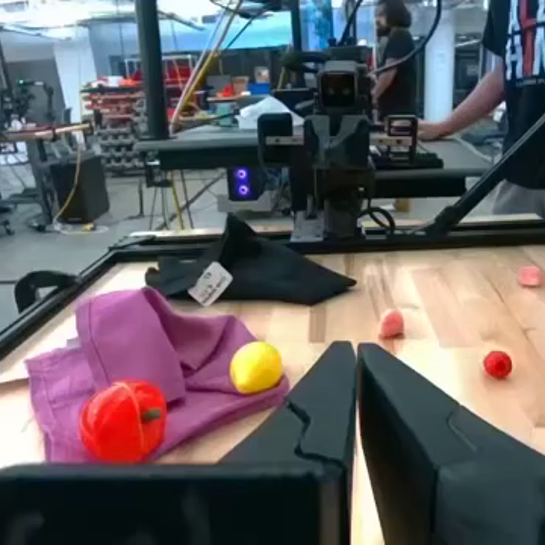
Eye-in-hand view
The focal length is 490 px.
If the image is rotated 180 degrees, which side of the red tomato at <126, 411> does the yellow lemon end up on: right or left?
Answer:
left
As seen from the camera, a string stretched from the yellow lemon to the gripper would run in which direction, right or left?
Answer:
right
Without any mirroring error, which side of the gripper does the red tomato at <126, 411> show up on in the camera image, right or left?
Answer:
left
